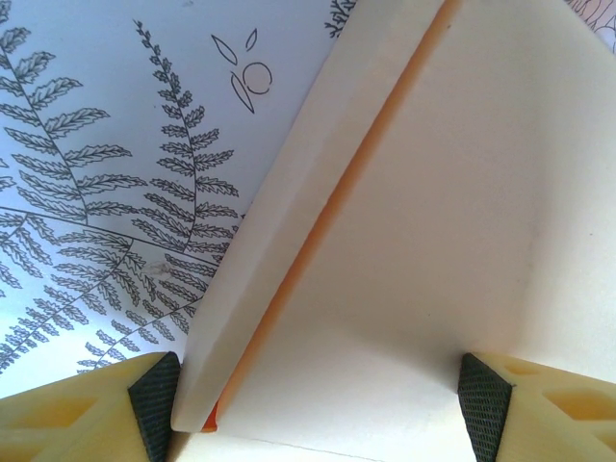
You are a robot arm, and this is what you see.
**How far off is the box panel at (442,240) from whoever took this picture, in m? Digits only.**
0.087

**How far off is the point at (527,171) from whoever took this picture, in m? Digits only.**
0.089

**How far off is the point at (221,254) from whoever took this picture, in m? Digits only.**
0.107

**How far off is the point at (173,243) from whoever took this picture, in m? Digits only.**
0.103

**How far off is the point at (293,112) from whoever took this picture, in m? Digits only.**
0.097

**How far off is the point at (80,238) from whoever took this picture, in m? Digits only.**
0.096

